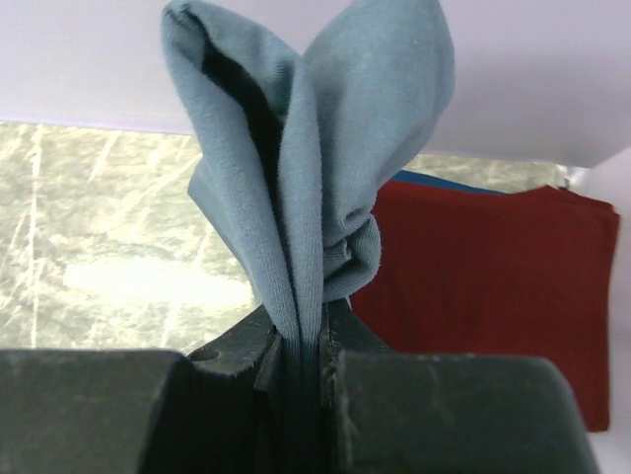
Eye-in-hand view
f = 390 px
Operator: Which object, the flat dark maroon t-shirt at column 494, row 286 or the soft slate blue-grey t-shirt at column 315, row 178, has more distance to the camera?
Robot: flat dark maroon t-shirt
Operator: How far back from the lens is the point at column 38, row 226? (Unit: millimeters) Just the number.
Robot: 415
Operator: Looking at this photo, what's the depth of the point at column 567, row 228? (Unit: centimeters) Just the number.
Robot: 36.6
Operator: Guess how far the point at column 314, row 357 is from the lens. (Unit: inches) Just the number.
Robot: 2.9
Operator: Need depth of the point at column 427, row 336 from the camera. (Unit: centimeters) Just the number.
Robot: 34.8
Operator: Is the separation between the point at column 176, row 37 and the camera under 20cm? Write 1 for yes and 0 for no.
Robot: 1
